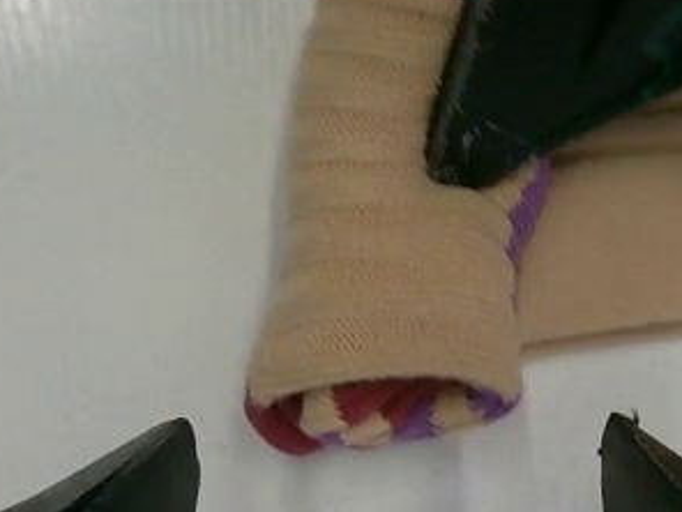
From the surface at column 321, row 84, how far is the surface at column 332, row 370 (inches)? Leave out the unit.
=> 2.3
I'd like the distance from the camera to the surface at column 436, row 430. (Unit: inches) Leave out the unit.
=> 7.3
Is the surface at column 471, row 381 nearer to the point the photo was taken from than the surface at column 114, row 390? Return a boolean.
=> True
